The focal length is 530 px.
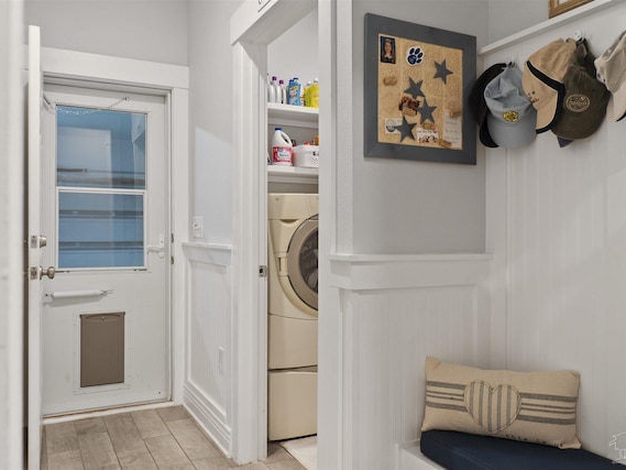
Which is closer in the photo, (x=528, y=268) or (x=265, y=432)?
(x=528, y=268)

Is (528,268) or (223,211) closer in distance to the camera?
(528,268)

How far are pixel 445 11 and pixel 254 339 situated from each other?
1.70 metres

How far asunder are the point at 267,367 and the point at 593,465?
5.44 ft

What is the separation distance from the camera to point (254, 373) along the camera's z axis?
2662 millimetres

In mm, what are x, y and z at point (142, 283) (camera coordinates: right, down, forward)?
(-1113, 316, 3499)

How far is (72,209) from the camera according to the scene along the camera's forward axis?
3.31m

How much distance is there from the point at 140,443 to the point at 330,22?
2312 millimetres

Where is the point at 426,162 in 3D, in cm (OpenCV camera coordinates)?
(40, -26, 189)

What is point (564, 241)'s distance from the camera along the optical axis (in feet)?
5.59

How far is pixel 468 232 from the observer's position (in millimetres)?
1989

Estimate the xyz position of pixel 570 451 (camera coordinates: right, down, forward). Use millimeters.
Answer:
(757, 637, 1560)

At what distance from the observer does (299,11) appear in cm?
226

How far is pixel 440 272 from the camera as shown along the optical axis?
1.89 meters

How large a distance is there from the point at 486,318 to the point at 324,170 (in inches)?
32.6

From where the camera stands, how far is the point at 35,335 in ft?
7.17

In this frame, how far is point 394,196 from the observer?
5.99 ft

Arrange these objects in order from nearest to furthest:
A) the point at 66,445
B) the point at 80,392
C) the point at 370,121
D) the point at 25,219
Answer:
the point at 370,121 < the point at 25,219 < the point at 66,445 < the point at 80,392

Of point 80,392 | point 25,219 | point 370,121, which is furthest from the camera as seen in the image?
point 80,392

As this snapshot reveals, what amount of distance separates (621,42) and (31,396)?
7.95 ft

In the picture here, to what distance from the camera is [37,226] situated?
2.23m

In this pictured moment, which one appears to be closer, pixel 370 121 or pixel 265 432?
pixel 370 121

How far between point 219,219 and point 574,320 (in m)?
1.88
